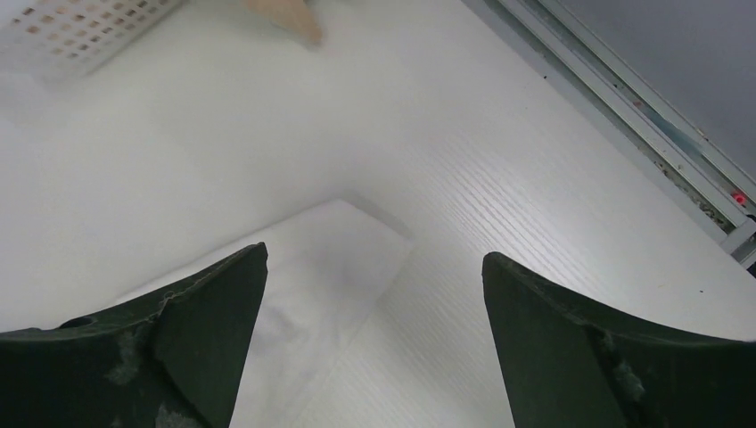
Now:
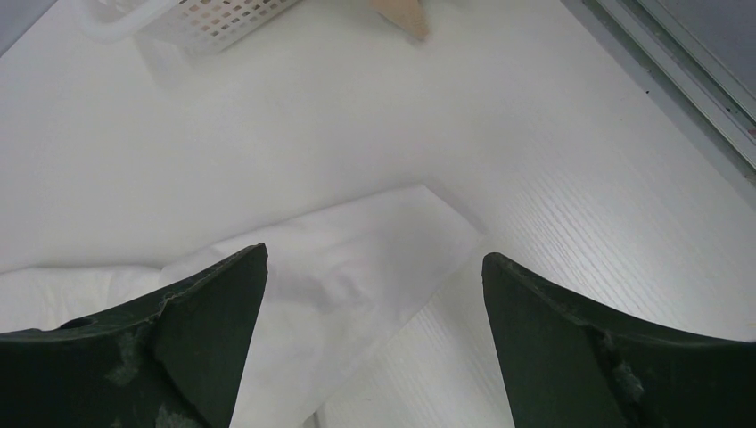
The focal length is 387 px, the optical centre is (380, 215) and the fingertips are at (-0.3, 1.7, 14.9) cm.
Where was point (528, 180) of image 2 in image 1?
[447, 179]
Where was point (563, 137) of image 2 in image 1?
[474, 131]
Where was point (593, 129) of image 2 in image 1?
[501, 120]
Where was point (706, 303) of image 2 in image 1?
[625, 277]
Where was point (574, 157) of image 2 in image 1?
[487, 150]
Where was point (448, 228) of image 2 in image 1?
[374, 240]
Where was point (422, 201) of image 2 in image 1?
[342, 215]
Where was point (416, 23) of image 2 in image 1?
[308, 27]
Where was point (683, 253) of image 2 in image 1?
[598, 231]
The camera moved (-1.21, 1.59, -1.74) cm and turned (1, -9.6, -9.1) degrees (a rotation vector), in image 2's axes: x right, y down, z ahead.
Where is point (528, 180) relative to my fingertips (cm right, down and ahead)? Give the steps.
Same point in image 1: (447, 179)
Lens distortion: small
Corrected for the turn = (447, 179) rotated by (-1, 9.6, 9.1) degrees = (521, 201)
Disparity in y = 201 − 180 = 21 px
Pixels from centre = 201 − 215 = -14 px
Depth = (focal length × move down − pixels from centre × move ahead) ÷ disparity = (387 × 1.59 − (-14) × (-1.74)) ÷ 21 = (615.33 − 24.36) ÷ 21 = 590.97 ÷ 21 = 28.1 cm
Right of the camera = (x − centre x) × depth ÷ focal length = (528 − 380) × 28.1 ÷ 387 = 10.7 cm
Down from the camera = (y − centre y) × depth ÷ focal length = (180 − 215) × 28.1 ÷ 387 = -2.5 cm
From the fingertips = (right, down, depth) − fingertips = (10.7, -2.5, 28.1) − (-0.3, 1.7, 14.9) = (11.0, -4.2, 13.2) cm
Would closing now pinch that exact spot? no
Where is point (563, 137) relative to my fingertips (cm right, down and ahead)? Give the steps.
Same point in image 1: (474, 131)
Lens distortion: small
Corrected for the turn = (474, 131) rotated by (-1, 9.6, 9.1) degrees = (558, 155)
Disparity in y = 155 − 137 = 18 px
Pixels from centre = 155 − 215 = -60 px
Depth = (focal length × move down − pixels from centre × move ahead) ÷ disparity = (387 × 1.59 − (-60) × (-1.74)) ÷ 18 = (615.33 − 104.4) ÷ 18 = 510.93 ÷ 18 = 28.4 cm
Right of the camera ≈ 13.6 cm
Down from the camera ≈ -5.8 cm
From the fingertips = (right, down, depth) − fingertips = (13.6, -5.8, 28.4) − (-0.3, 1.7, 14.9) = (13.9, -7.5, 13.5) cm
Would closing now pinch that exact spot? no
